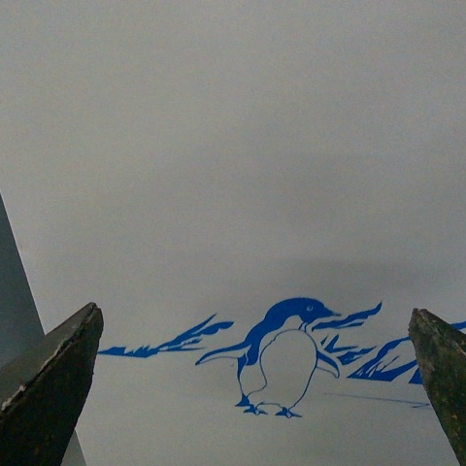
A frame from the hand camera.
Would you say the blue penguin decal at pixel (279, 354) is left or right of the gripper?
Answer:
right
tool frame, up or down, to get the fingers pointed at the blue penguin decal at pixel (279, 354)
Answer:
down
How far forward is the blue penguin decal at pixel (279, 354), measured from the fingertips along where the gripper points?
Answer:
~4.8 inches
